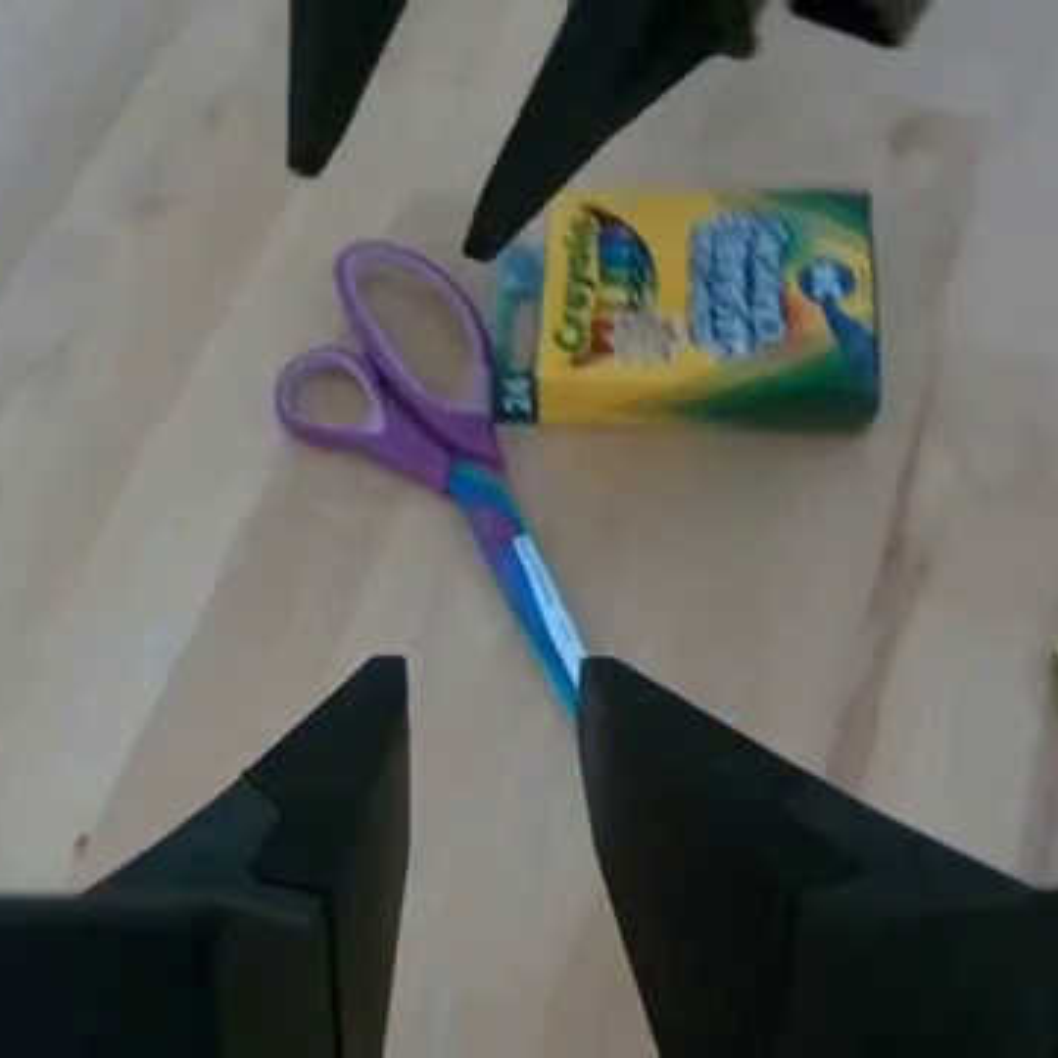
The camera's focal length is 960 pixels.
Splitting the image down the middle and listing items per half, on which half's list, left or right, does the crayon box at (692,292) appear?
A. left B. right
B. right
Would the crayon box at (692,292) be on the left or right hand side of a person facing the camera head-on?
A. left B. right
A. left
